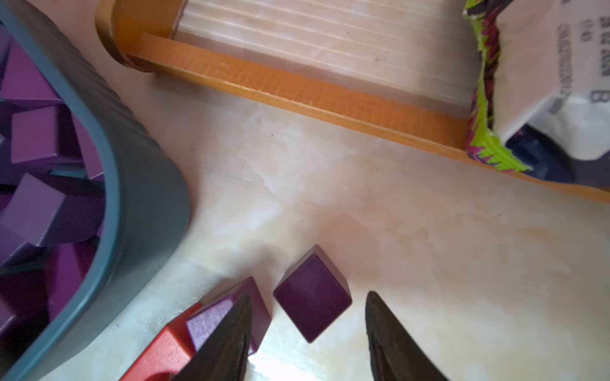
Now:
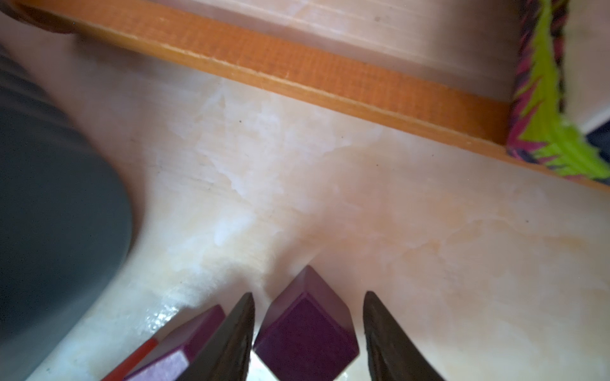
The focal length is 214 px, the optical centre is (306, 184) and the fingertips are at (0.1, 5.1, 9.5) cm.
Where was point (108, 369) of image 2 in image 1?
[162, 325]
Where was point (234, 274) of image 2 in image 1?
[265, 253]
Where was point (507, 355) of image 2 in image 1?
[487, 325]
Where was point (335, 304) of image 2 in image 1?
[337, 272]
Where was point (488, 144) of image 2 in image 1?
[457, 151]
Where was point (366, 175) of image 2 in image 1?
[369, 176]
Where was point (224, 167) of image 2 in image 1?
[259, 169]
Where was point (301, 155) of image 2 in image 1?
[318, 161]
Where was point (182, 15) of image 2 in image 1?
[237, 61]
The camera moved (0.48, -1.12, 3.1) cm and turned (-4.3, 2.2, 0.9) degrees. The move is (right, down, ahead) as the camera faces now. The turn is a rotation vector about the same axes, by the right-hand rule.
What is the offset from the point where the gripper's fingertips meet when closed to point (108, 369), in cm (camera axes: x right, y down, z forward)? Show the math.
Match in image 1: (162, 325)
Lens distortion: small
With the camera's turn undone = (162, 325) rotated by (4.3, -2.2, -0.9) degrees = (159, 309)
Shift in y = 309 - 369 = -60 px
Pixels from centre = 309 - 184 = 125 px
Depth = (focal length * move down - pixels from centre * move ahead) / shift = (214 * (-1.12) - 125 * 3.1) / (-60) = (-239.68 - 387.5) / (-60) = -627.18 / (-60) = 10.5 cm
Right of the camera ≈ -9.7 cm
Down from the camera ≈ 8.5 cm
From the fingertips = (right, down, depth) - fingertips = (-9.7, 8.5, 10.5) - (0.1, 5.1, 9.5) = (-9.8, 3.4, 1.0) cm
Between the fingers? no
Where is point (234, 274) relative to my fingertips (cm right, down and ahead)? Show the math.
Match in image 1: (265, 253)
Lens distortion: small
With the camera's turn undone = (265, 253) rotated by (4.3, -2.2, -0.9) degrees = (258, 237)
Shift in y = 237 - 274 = -37 px
Pixels from centre = 237 - 184 = 53 px
Depth = (focal length * move down - pixels from centre * move ahead) / shift = (214 * (-1.12) - 53 * 3.1) / (-37) = (-239.68 - 164.3) / (-37) = -403.98 / (-37) = 10.9 cm
Right of the camera ≈ -3.6 cm
Down from the camera ≈ 4.3 cm
From the fingertips = (right, down, depth) - fingertips = (-3.6, 4.3, 10.9) - (0.1, 5.1, 9.5) = (-3.7, -0.8, 1.4) cm
Between the fingers? no
